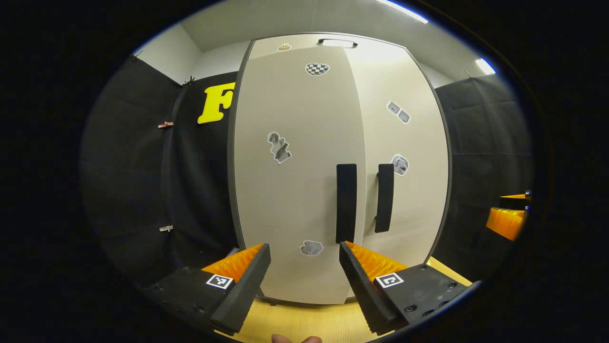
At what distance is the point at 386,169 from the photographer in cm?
20.2

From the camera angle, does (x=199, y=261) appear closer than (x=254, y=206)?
No

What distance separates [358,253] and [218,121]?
3.033ft

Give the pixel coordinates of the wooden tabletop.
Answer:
[304,319]

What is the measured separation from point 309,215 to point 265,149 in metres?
0.16

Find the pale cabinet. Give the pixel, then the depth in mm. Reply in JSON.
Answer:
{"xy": [295, 190], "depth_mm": 264}

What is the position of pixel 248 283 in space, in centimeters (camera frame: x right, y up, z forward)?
(-3.9, -8.7, 7.5)

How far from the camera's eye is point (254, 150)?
0.27 metres

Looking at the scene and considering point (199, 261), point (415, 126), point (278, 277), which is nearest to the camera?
point (415, 126)

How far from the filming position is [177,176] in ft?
2.24

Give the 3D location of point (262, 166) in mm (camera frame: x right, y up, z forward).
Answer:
(-74, 15, 268)

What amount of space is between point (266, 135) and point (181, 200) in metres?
0.84

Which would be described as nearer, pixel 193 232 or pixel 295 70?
pixel 295 70

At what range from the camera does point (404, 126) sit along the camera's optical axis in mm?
241

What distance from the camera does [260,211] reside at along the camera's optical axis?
10.73 inches

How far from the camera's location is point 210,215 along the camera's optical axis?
0.74 metres

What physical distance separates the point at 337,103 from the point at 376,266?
28.0 cm

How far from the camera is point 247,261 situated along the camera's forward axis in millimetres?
102

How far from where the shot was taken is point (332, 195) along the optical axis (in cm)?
25.8
